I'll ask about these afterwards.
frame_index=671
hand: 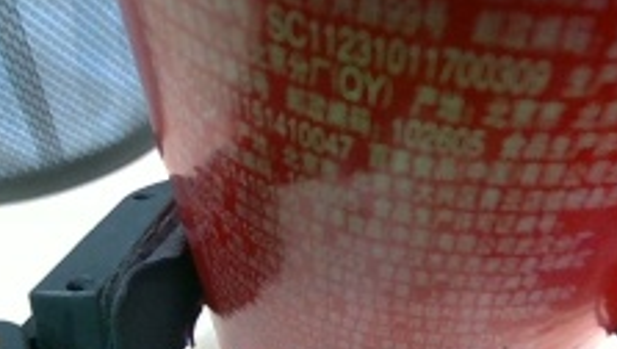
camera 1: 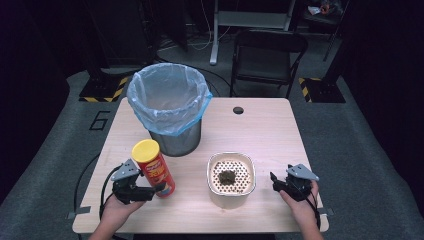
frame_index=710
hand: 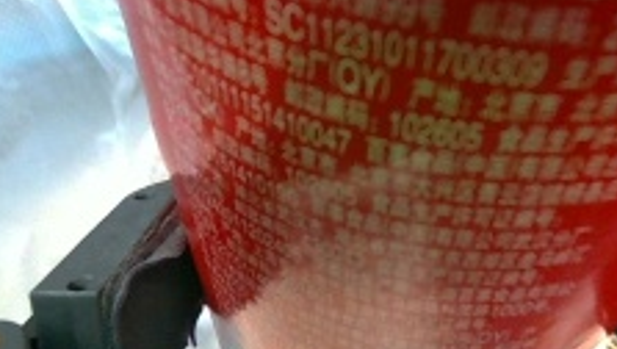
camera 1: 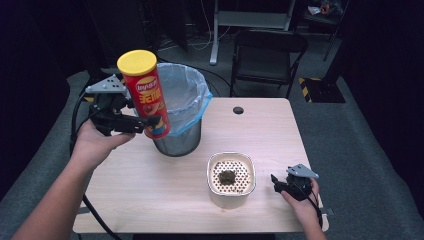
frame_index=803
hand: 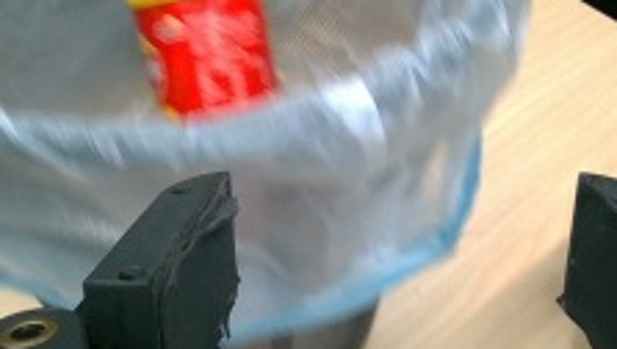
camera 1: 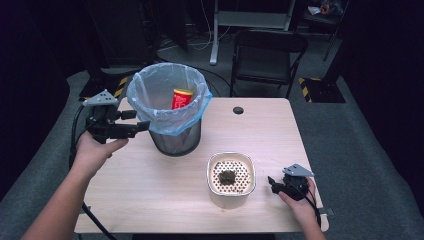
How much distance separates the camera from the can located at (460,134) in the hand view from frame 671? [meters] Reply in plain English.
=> That's 0.042 m.
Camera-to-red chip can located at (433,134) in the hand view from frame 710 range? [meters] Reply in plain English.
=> It's about 0.043 m away.
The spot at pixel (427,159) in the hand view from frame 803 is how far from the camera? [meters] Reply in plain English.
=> Roughly 0.195 m from the viewpoint.
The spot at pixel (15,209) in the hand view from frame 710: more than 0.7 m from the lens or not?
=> nope
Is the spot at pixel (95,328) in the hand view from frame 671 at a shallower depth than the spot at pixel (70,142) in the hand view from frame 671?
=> yep
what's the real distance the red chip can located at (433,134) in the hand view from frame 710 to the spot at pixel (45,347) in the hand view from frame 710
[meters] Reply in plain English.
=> I'd say 0.054 m.
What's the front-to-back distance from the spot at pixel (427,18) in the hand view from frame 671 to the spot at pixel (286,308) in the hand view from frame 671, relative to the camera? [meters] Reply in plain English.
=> The spot at pixel (286,308) in the hand view from frame 671 is farther by 0.028 m.
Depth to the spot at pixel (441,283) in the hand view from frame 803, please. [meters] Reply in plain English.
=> That's 0.424 m.
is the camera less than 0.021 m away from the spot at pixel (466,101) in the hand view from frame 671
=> nope
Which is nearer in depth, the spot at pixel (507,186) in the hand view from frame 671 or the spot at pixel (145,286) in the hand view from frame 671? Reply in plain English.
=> Looks like the spot at pixel (507,186) in the hand view from frame 671.
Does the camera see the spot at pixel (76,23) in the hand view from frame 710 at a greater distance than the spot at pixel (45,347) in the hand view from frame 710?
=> yep
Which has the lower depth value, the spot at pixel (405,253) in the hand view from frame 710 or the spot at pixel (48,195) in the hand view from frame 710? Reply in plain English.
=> The spot at pixel (405,253) in the hand view from frame 710 is closest.
